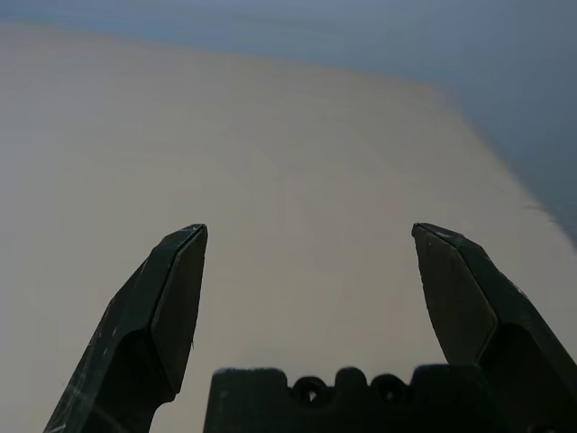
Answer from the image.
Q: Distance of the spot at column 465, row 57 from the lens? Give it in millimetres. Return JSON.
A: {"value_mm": 670}
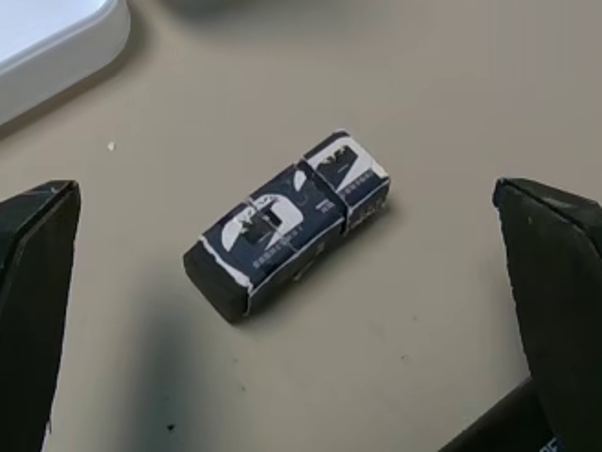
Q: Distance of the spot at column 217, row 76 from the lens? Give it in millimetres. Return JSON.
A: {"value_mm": 173}
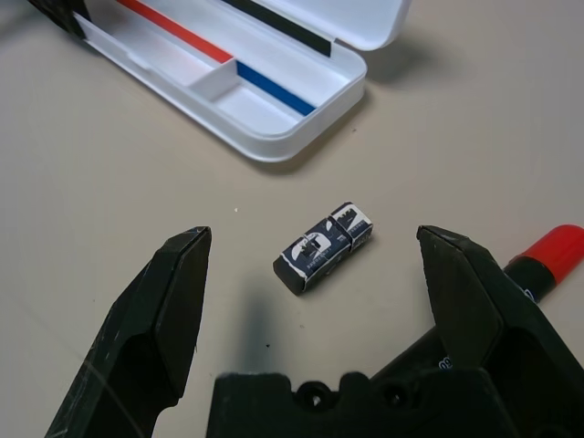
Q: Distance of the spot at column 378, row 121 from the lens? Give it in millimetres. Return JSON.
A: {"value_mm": 198}
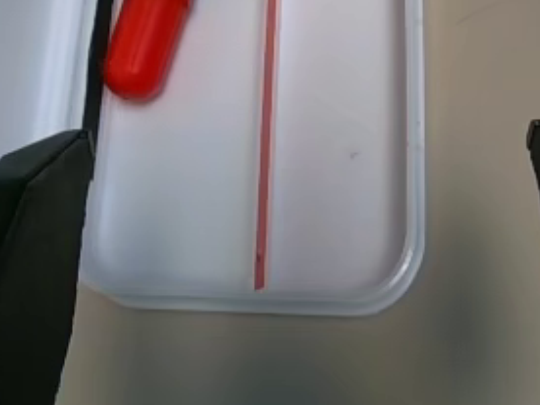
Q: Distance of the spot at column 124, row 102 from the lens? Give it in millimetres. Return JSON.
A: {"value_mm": 204}
